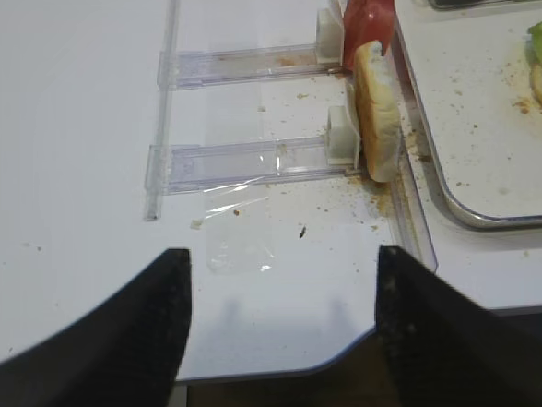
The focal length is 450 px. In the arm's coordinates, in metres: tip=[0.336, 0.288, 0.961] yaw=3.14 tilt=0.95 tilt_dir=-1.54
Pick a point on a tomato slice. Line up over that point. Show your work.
Tomato slice: at (367, 16)
Going straight down, the gripper lands at: (294, 378)
Offset right in the image ≈ 0.061 m
Offset up in the image ≈ 0.229 m
Image right, in the arm's axes = (cos(yaw), sin(yaw)) = (cos(3.14), sin(3.14)) = (-1.000, 0.002)
Image up, in the arm's axes = (-sin(yaw), cos(yaw)) = (-0.002, -1.000)
Move = offset right × image right + offset up × image up = 0.061 × (-1.000, 0.002) + 0.229 × (-0.002, -1.000) = (-0.061, -0.229) m
Goal = tip + move = (0.336, 0.288) + (-0.061, -0.229) = (0.275, 0.059) m
Length of the move = √((-0.061)² + (-0.229)²) = 0.237 m
Lined up already (within 0.02 m)? 0.237 ≥ 0.02, so no
